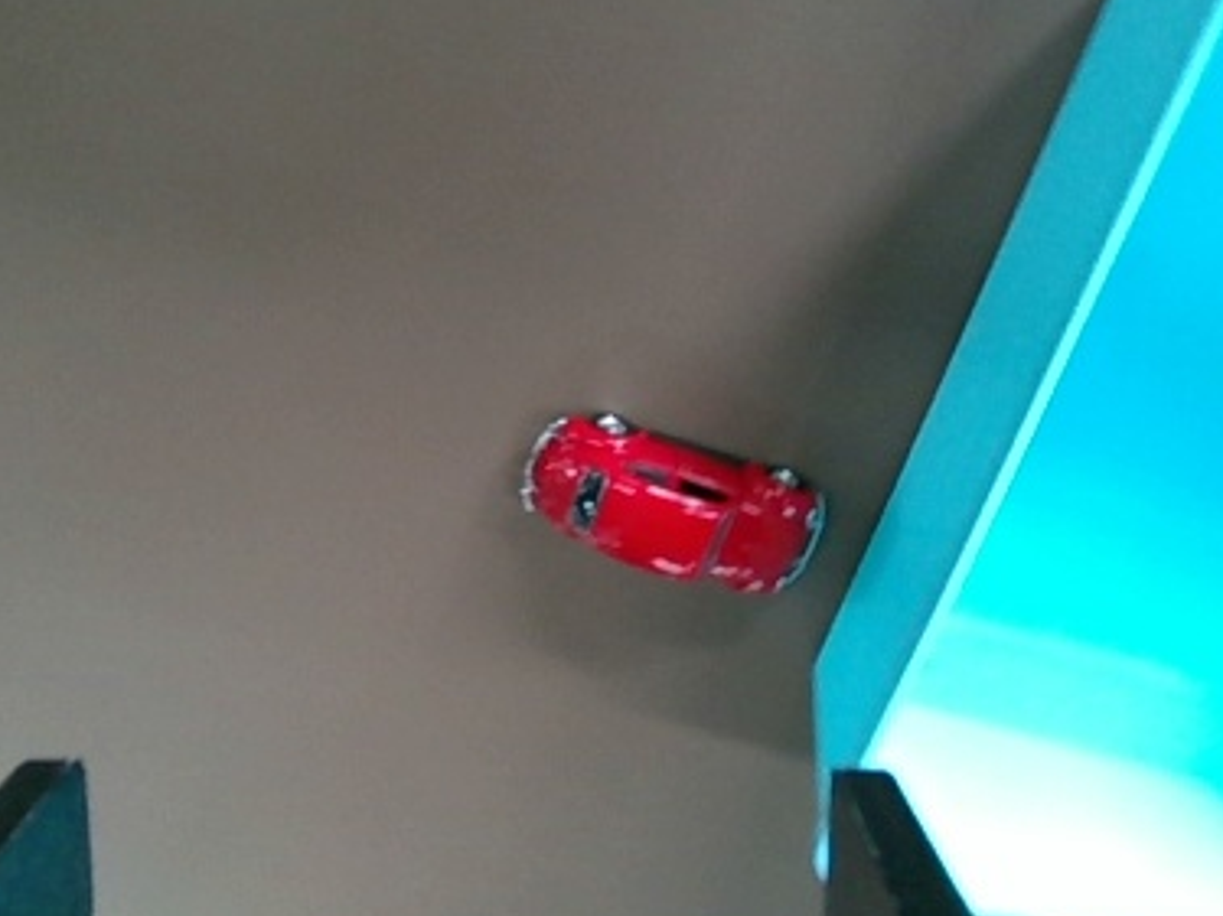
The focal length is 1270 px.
(1) Seen from the wrist camera, is moving the red beetle toy toward the blue box at <1208, 643> a move to the right or to the left?
A: left B: right
Solution: B: right
(2) Is the red beetle toy over 10 centimeters wide?
A: Yes B: No
Solution: B: No
